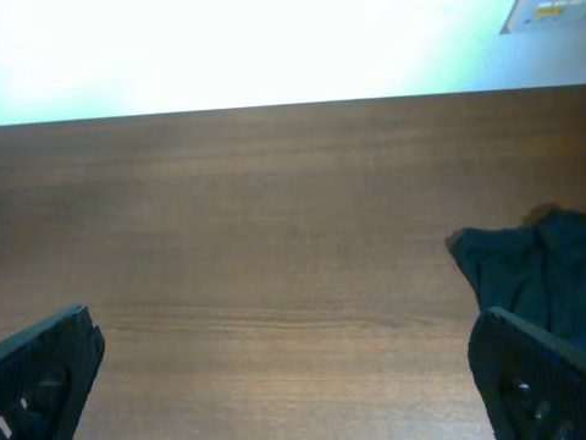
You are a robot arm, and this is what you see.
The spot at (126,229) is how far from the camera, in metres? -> 0.665 metres
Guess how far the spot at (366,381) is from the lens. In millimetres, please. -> 544 millimetres
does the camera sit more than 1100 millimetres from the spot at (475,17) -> no
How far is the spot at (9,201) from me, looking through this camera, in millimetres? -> 705 millimetres
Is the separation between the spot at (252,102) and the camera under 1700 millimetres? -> yes
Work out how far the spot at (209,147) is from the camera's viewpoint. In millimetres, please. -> 727 millimetres
